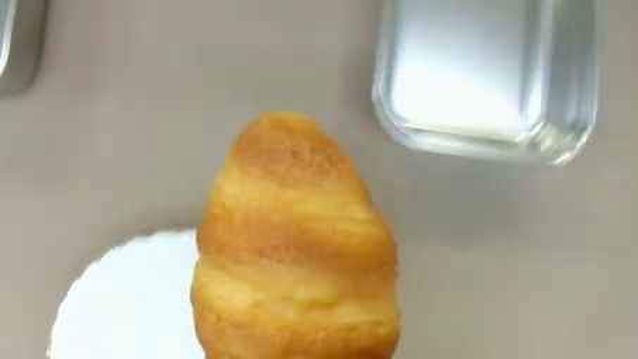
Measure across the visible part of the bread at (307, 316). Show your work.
Actual span ≈ 4.7 cm
Edge pixels: (193, 319), (400, 314)
Span in pixels = √((400 − 193)² + (319 − 314)²) = 207 px
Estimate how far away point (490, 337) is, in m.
0.32
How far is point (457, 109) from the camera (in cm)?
30.0
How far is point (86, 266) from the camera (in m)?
0.34
